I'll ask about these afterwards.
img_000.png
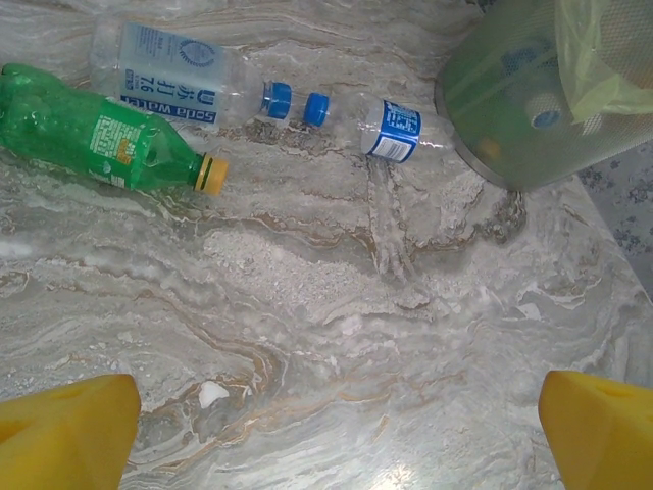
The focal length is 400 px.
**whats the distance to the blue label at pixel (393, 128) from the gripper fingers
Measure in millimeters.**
341 millimeters

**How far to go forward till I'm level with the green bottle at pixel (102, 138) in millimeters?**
207 millimeters

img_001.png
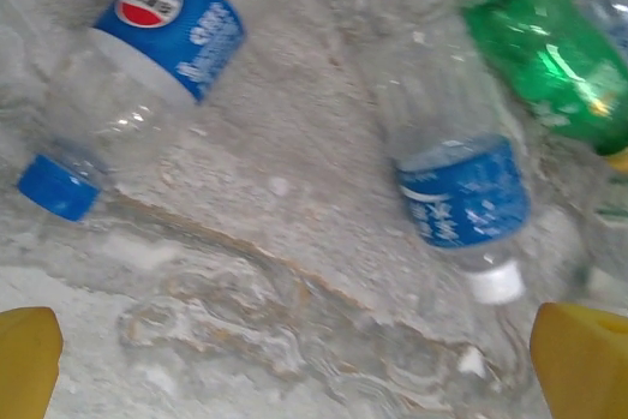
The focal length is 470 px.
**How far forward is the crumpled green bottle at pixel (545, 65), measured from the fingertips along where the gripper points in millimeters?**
221 millimeters

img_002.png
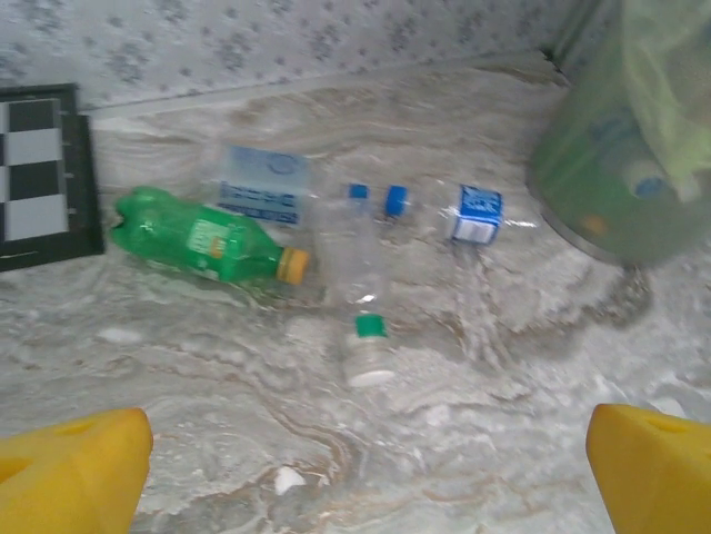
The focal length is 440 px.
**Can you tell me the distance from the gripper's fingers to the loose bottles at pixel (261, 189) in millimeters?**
331 millimeters

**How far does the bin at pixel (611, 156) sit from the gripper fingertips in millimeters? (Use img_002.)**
420 millimeters

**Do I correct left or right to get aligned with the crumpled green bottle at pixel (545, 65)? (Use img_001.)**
right

